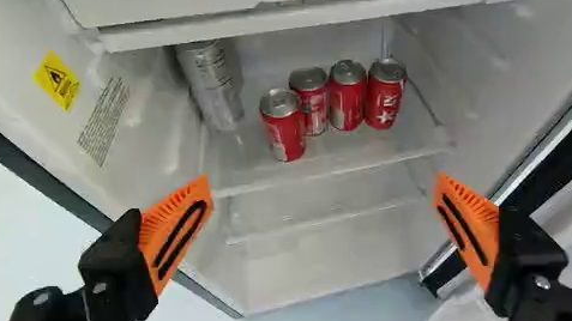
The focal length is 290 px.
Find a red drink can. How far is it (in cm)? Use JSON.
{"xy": [387, 74], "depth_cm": 41.1}
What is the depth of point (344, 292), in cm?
65.3
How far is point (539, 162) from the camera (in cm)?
32.0
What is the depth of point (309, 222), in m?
0.553
